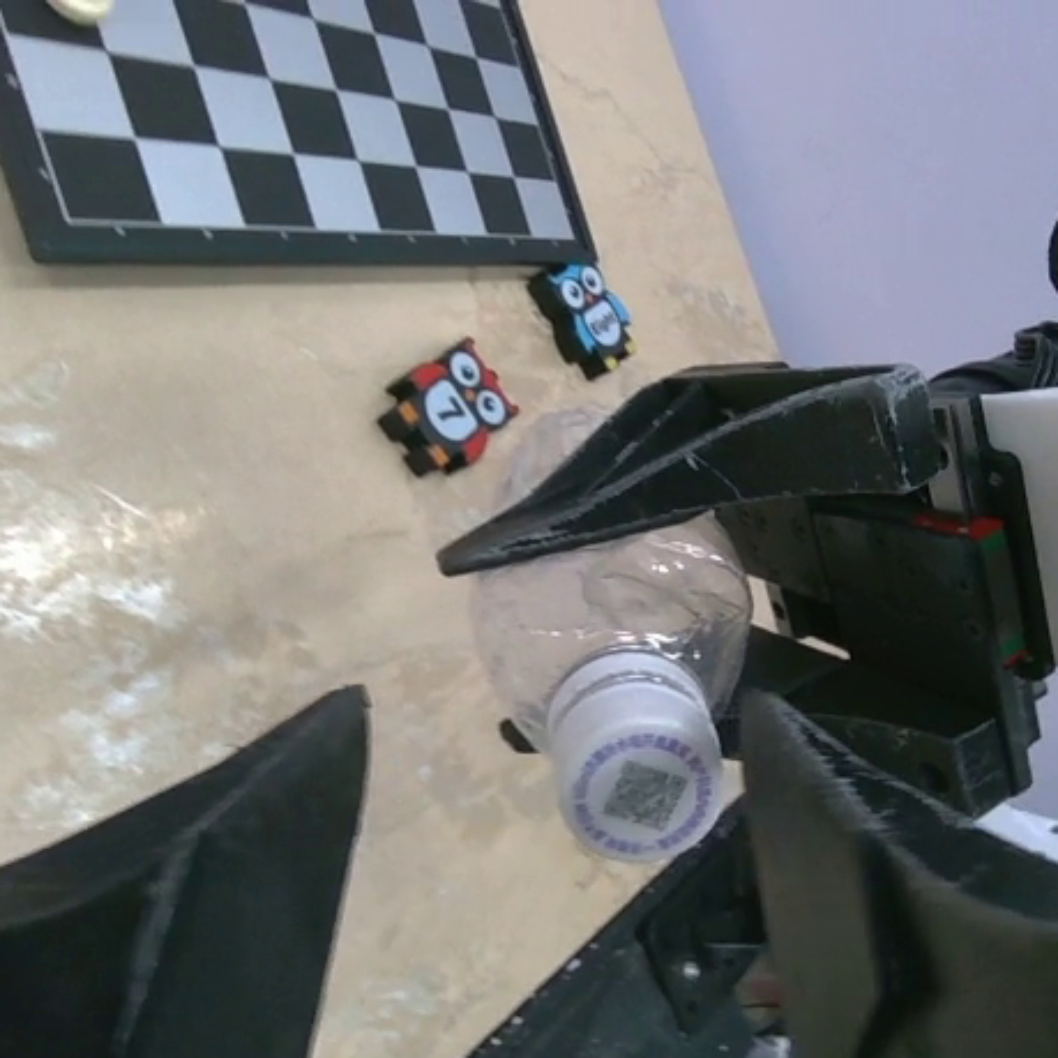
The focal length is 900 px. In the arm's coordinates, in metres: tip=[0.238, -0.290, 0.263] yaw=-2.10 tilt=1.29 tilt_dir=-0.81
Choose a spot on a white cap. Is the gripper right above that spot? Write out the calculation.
White cap: at (628, 727)
Where the gripper would land: (94, 794)
Offset right in the picture ≈ 0.014 m
Offset up in the picture ≈ -0.002 m
Picture right, in the arm's axes = (cos(yaw), sin(yaw)) = (cos(-2.10), sin(-2.10)) = (-0.505, -0.863)
Picture up, in the arm's axes = (-sin(yaw), cos(yaw)) = (0.863, -0.505)
Move = offset right × picture right + offset up × picture up = 0.014 × (-0.505, -0.863) + (-0.002) × (0.863, -0.505) = (-0.009, -0.011) m
Goal = tip + move = (0.238, -0.290) + (-0.009, -0.011) = (0.229, -0.301) m
Distance to move = √((-0.009)² + (-0.011)²) = 0.014 m
Lined up (within 0.02 m)? 0.014 < 0.02, so yes
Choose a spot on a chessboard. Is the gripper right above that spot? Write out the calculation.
Chessboard: at (183, 132)
Where the gripper would land: (94, 794)
Offset right in the picture ≈ -0.020 m, ignoring height (the point only appears right of the landing spot because of the viewpoint)
Offset up in the picture ≈ 0.264 m
Picture right, in the arm's axes = (cos(yaw), sin(yaw)) = (cos(-2.10), sin(-2.10)) = (-0.505, -0.863)
Picture up, in the arm's axes = (-sin(yaw), cos(yaw)) = (0.863, -0.505)
Move = offset right × picture right + offset up × picture up = -0.020 × (-0.505, -0.863) + 0.264 × (0.863, -0.505) = (0.238, -0.116) m
Goal = tip + move = (0.238, -0.290) + (0.238, -0.116) = (0.476, -0.406) m
Distance to move = √(0.238² + (-0.116)²) = 0.265 m
Lined up (within 0.02 m)? 0.265 ≥ 0.02, so no
